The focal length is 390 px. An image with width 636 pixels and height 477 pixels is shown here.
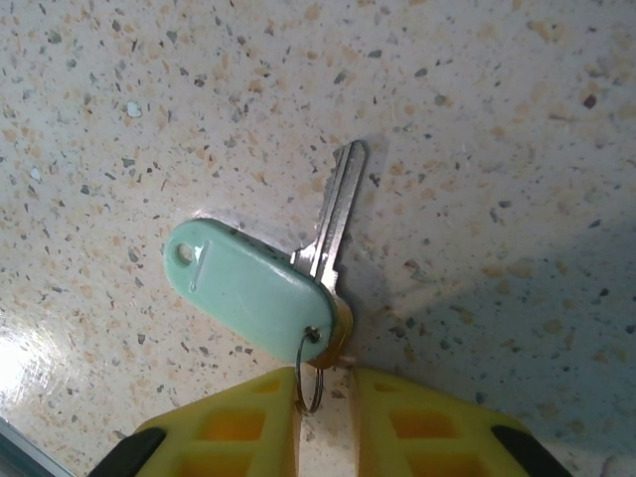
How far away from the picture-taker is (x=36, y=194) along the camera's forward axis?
11.5 centimetres

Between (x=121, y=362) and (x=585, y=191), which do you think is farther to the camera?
(x=121, y=362)

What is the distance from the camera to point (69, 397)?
0.13 meters

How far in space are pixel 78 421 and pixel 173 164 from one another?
9.7 centimetres

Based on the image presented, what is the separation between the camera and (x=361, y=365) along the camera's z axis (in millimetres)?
92

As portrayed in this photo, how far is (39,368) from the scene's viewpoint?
5.13 inches

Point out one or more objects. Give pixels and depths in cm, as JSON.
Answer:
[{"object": "bench", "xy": [497, 98], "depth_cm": 7.2}]

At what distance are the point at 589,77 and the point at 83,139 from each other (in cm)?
11.7

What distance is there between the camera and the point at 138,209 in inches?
4.08

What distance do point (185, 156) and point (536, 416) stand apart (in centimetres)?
9.9

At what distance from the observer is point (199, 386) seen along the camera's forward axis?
0.11 metres

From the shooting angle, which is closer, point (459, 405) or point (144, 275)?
point (459, 405)

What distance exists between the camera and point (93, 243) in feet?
0.36

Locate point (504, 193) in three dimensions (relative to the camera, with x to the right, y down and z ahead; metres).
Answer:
(0.036, -0.010, 0.075)

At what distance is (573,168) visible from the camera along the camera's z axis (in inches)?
2.78

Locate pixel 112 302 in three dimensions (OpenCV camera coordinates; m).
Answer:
(-0.061, 0.018, 0.113)

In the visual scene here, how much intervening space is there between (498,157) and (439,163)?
0.01 meters

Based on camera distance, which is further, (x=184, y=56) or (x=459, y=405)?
(x=184, y=56)
